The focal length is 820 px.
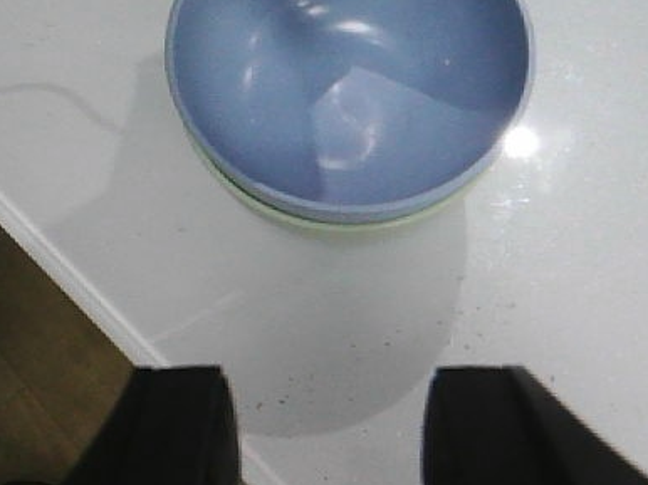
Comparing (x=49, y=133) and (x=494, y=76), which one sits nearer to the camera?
(x=494, y=76)

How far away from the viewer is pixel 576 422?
3.74 inches

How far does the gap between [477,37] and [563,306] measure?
11.9cm

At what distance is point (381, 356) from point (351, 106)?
0.12m

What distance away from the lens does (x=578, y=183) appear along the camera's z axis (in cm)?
38.3

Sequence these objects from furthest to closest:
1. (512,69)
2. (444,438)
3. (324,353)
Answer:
(324,353) → (512,69) → (444,438)

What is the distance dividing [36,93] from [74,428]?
84.2 cm

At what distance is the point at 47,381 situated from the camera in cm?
117.9

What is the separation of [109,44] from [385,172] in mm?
162

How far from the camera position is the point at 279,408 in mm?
337

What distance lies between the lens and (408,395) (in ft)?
1.12

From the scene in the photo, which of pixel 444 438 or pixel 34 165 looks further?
pixel 34 165

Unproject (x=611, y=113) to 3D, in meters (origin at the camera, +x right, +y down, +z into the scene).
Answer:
(0.138, -0.062, 0.399)

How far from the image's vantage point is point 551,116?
0.40 m

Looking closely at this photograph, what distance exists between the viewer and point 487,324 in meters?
0.35

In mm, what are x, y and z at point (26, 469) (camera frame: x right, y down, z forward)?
(-402, 305, 1130)

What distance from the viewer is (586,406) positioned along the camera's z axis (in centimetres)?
33.8

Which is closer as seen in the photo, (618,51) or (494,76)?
(494,76)

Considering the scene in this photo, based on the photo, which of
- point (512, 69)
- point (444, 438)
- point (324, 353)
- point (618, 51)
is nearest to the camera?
point (444, 438)

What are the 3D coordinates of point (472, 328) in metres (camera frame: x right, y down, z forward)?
(0.063, 0.036, 0.352)

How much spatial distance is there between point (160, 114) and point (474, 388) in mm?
319

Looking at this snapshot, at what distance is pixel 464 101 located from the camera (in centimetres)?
35.0

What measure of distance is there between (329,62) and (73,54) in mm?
135
